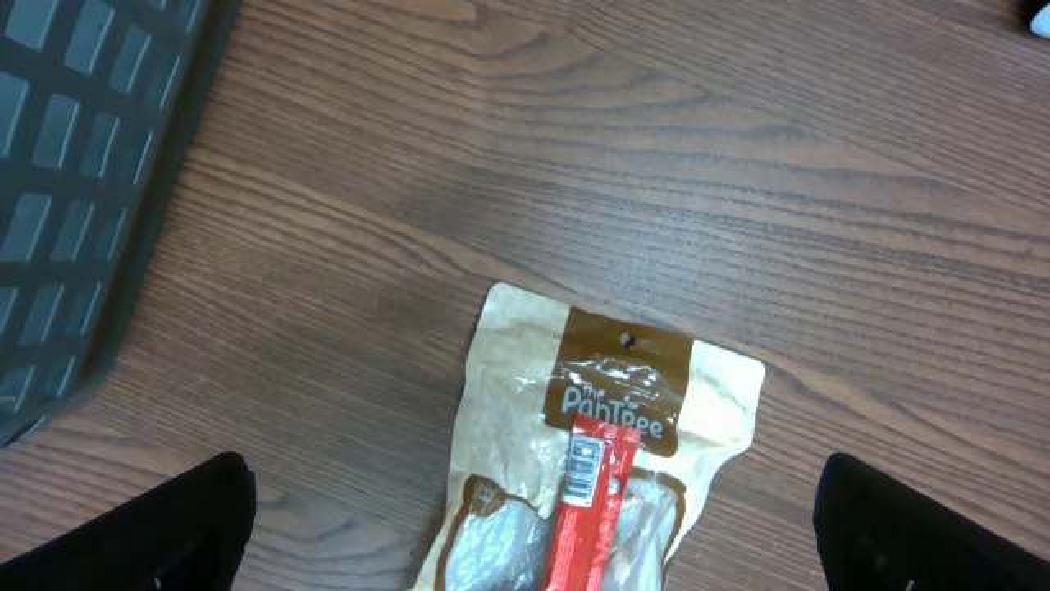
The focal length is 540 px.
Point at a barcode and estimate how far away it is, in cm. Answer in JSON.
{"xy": [584, 448], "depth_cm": 25.8}
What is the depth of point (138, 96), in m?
0.221
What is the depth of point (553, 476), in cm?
26.2
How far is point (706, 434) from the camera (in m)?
0.273
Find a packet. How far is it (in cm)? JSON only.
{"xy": [563, 361], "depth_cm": 27.0}
